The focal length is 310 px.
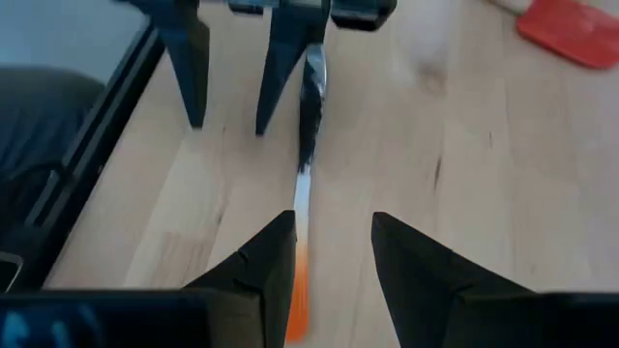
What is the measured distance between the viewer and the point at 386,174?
0.219 meters

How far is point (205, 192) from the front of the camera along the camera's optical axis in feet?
0.699

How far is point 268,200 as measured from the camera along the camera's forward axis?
0.692 feet

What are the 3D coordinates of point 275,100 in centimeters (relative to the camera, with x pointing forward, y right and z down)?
(19.0, -2.0, -4.4)

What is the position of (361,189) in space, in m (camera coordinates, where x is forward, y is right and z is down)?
(0.214, 0.036, 0.011)

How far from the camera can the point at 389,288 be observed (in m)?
0.091

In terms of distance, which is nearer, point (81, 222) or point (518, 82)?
point (81, 222)

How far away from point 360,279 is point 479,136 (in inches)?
5.42

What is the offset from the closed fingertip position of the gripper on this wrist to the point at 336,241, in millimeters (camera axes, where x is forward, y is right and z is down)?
(91, 7, 25)

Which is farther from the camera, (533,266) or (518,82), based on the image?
(518,82)

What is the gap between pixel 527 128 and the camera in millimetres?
234

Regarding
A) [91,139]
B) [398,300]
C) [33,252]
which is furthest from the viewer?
[91,139]

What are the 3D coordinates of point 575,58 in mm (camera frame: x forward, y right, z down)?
(256, 219, -94)

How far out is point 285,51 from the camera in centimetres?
17.8

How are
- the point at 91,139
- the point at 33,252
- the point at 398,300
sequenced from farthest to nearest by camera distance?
1. the point at 91,139
2. the point at 33,252
3. the point at 398,300

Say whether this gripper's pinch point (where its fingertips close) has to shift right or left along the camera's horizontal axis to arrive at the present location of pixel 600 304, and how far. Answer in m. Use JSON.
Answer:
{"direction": "right", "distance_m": 0.023}

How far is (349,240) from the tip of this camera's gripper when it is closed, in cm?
9.6

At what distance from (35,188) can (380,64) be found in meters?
0.260

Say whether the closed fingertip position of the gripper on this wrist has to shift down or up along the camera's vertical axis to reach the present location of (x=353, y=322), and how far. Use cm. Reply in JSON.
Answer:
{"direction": "down", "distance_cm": 6.8}

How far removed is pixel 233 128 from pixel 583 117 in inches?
10.47

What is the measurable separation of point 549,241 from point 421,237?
173 millimetres

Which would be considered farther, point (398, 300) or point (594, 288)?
point (594, 288)

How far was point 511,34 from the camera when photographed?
27.2 centimetres

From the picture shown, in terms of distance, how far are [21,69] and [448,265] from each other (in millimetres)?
334

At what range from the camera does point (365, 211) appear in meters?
0.209

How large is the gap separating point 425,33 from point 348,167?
14.7 cm

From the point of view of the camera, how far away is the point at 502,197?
0.697 feet
